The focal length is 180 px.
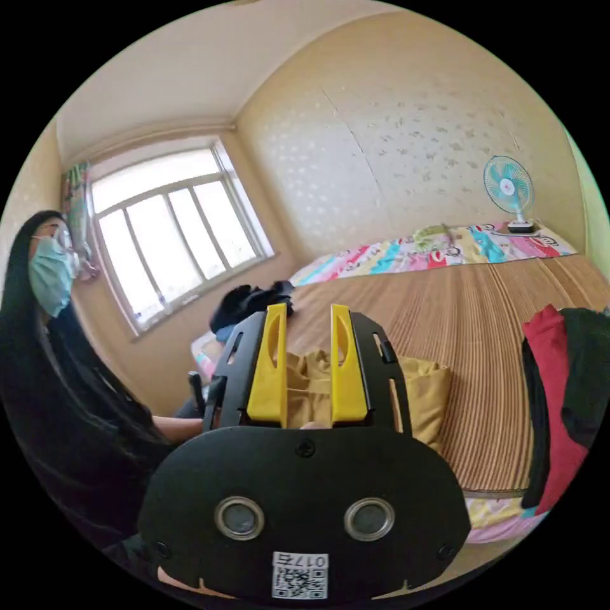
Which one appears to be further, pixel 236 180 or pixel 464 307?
pixel 236 180

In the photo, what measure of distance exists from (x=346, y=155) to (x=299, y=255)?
163.0 cm

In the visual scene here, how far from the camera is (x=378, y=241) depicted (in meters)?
1.891

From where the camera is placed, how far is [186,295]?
192.6 cm

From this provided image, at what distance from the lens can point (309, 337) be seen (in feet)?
2.609

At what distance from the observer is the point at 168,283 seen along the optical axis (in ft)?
6.004

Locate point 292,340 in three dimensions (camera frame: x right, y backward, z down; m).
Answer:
(-0.059, -0.827, 0.137)

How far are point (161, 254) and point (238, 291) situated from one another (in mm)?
1630

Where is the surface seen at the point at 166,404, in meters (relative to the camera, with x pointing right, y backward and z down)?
(-1.616, -1.533, 1.078)

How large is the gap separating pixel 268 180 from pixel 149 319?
8.269 ft

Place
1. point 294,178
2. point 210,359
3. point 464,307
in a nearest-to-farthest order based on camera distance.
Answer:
point 464,307 < point 210,359 < point 294,178

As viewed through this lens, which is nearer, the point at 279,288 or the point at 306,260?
the point at 279,288

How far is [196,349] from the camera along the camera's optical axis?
127.0cm

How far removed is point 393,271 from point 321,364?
856 mm

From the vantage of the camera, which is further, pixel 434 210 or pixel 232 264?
pixel 232 264

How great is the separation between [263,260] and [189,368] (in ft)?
5.729

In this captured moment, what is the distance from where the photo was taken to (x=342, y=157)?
152.5cm

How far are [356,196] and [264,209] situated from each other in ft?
4.759

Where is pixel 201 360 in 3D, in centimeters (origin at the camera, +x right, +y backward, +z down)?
(-68.7, -104.7, 32.5)

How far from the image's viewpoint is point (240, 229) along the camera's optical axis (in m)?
2.520

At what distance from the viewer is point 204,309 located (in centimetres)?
194.9

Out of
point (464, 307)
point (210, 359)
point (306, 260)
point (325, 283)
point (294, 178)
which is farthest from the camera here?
point (306, 260)

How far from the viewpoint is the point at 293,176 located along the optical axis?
6.642ft
